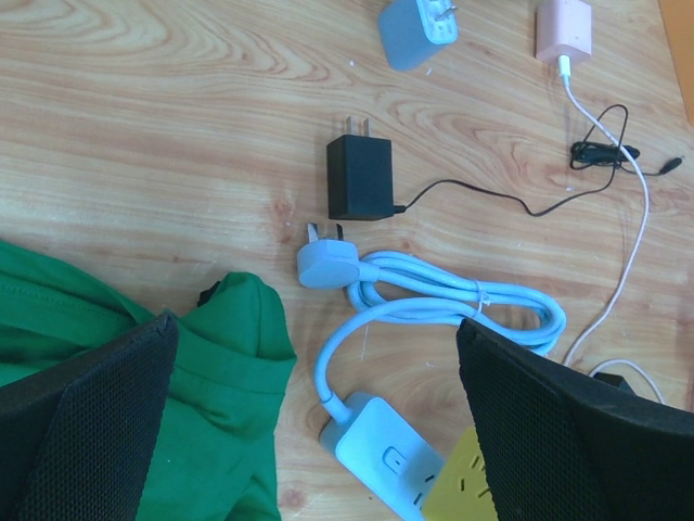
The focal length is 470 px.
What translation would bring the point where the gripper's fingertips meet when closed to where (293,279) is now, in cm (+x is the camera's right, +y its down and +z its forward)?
(-2.2, -0.8, 13.6)

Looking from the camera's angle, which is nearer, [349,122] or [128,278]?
[128,278]

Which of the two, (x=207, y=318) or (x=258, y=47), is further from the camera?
(x=258, y=47)

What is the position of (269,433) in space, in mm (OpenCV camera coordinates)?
(-41, 92, 245)

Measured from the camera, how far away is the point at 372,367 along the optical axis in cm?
30.8

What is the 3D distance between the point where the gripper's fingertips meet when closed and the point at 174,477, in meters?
0.120

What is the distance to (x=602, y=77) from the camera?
44.2 centimetres

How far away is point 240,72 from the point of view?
276 millimetres

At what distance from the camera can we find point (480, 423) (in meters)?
0.129

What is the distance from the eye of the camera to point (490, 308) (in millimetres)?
360

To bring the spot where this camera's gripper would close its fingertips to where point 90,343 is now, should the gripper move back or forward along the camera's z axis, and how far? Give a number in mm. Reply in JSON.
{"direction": "forward", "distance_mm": 69}

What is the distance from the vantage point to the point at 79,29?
0.772ft

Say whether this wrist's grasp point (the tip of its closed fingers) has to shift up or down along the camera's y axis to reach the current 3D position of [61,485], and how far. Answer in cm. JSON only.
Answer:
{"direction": "down", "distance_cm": 2.1}

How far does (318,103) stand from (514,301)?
18.6 centimetres

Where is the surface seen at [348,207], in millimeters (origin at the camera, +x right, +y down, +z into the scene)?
(0, -31, 278)

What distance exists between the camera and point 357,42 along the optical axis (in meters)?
0.317

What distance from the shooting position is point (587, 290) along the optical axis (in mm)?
414

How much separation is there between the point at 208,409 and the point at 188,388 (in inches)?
0.56

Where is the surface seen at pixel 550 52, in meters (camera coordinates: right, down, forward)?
(0.164, -0.169, 0.390)

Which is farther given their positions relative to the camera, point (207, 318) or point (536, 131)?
point (536, 131)

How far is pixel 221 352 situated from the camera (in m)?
0.226

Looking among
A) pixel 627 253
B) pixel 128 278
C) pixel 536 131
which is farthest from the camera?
pixel 627 253

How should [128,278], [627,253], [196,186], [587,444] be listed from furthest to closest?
[627,253] → [196,186] → [128,278] → [587,444]

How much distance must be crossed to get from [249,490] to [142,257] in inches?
5.34

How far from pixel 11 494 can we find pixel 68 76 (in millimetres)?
230

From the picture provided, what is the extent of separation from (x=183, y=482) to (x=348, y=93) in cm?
24.8

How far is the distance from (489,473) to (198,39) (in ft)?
0.862
